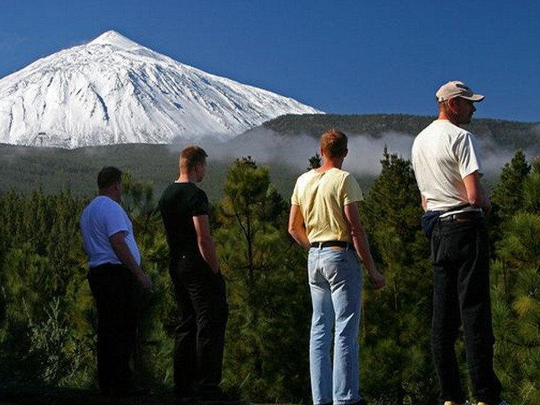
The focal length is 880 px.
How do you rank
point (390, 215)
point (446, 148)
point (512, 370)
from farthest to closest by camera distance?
point (390, 215) → point (512, 370) → point (446, 148)

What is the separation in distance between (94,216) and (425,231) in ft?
7.43

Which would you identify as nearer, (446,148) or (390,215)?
(446,148)

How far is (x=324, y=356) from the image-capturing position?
479cm

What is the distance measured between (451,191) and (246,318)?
1410 centimetres

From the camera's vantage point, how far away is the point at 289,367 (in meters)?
18.3

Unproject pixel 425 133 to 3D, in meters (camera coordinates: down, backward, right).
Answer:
(-0.34, -4.34, 0.76)

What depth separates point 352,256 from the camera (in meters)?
4.66

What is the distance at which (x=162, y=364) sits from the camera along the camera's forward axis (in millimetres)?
11526

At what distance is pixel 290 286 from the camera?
18459 mm

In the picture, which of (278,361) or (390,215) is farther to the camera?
(390,215)

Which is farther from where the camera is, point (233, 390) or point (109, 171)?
point (233, 390)

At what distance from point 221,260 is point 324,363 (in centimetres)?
1294

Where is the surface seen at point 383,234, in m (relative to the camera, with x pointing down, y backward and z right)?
(0.84, -23.01, 2.93)

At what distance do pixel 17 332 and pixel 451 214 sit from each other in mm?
7483

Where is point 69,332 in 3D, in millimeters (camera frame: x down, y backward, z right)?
(2075, -13977, -3204)

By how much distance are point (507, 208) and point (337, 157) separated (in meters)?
31.0

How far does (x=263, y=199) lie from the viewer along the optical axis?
18.2 meters

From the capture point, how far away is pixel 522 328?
1211 centimetres

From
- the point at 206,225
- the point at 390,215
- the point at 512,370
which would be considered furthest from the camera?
the point at 390,215

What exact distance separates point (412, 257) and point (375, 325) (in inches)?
173

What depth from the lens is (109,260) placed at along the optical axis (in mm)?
5550

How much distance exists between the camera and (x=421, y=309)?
2150cm
